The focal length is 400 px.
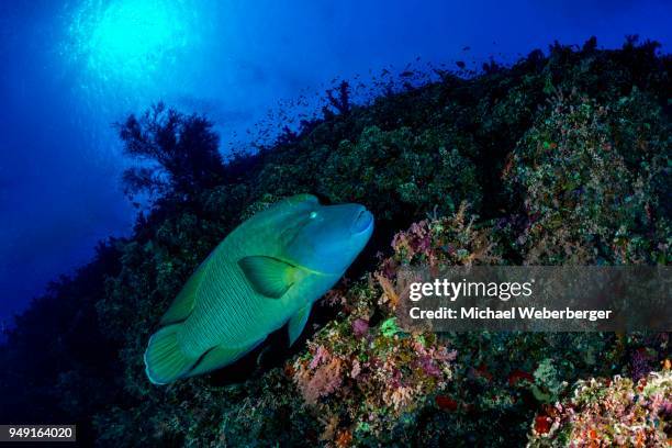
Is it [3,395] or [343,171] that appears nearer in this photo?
[343,171]

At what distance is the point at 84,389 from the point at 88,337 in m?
1.85

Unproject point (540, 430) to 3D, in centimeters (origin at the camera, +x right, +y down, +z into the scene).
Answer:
(119, 120, 234)

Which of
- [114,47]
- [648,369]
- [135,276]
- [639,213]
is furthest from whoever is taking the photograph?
[114,47]

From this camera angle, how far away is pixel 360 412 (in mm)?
2979

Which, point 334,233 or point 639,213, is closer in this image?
point 334,233

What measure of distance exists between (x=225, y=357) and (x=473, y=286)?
7.39 feet

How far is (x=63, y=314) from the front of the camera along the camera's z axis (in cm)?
1246

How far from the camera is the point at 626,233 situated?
3.18m

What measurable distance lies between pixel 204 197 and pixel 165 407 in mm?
4614

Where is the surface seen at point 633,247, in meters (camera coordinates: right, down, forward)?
(2.32, 0.18, 3.14)

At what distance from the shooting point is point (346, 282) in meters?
3.65

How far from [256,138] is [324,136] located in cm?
685

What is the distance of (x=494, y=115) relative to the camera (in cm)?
488

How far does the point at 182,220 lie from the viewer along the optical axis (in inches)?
248

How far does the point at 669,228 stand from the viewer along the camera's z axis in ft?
10.5

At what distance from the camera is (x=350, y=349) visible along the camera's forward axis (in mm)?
3199

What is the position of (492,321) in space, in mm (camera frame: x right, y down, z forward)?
(1238, 769, 3178)

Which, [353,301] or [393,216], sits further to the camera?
[393,216]

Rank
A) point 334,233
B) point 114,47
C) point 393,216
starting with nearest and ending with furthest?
point 334,233
point 393,216
point 114,47

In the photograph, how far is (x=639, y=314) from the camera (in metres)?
3.01

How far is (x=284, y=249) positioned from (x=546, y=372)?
2306 millimetres

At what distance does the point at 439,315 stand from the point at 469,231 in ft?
2.55
